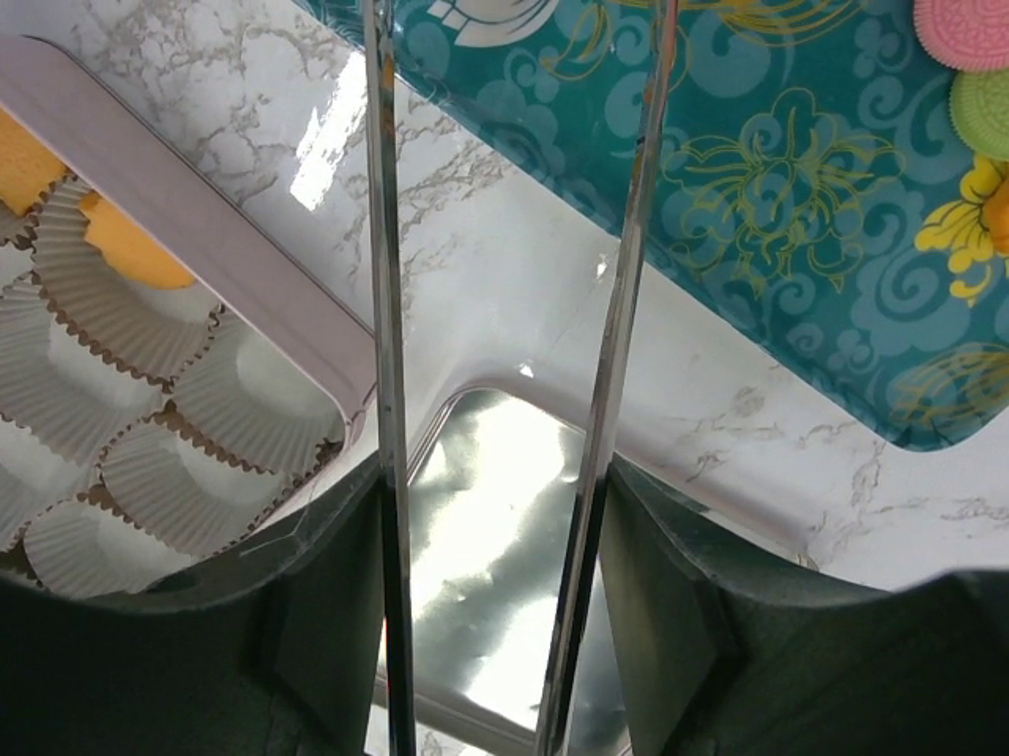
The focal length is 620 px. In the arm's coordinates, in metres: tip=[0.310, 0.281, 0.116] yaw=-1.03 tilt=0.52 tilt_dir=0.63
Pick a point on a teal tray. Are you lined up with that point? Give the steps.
Teal tray: pixel (822, 197)
Where the gripper would land: (508, 342)
Error right in the image ≈ 0.111 m
Error up in the image ≈ 0.057 m
Image right, in the arm's axes = (cos(yaw), sin(yaw)) = (cos(-1.03), sin(-1.03)) = (0.515, -0.857)
Image up, in the arm's axes = (-sin(yaw), cos(yaw)) = (0.857, 0.515)
Move = error right · image right + error up · image up = 0.111 · (0.515, -0.857) + 0.057 · (0.857, 0.515) = (0.106, -0.066) m
Goal = tip + move = (0.310, 0.281) + (0.106, -0.066) = (0.416, 0.215) m
Distance to move = √(0.106² + (-0.066)²) = 0.125 m
Lined up (within 0.02 m)? 0.125 ≥ 0.02, so no
